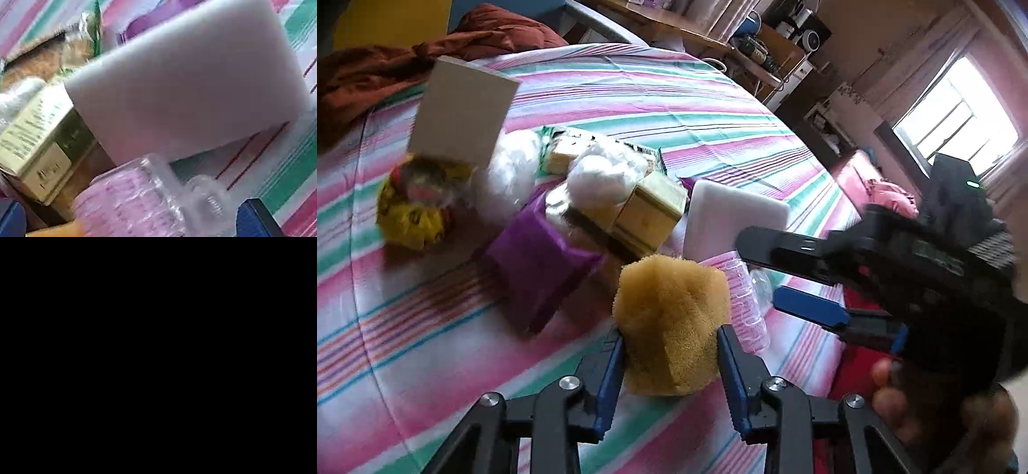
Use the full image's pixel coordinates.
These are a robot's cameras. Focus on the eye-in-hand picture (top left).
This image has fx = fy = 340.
width of the white foam block at column 188, row 76?
Answer: 5.9 cm
I want to know how far the white foam block at column 188, row 76 is from the camera.
Answer: 13.5 cm
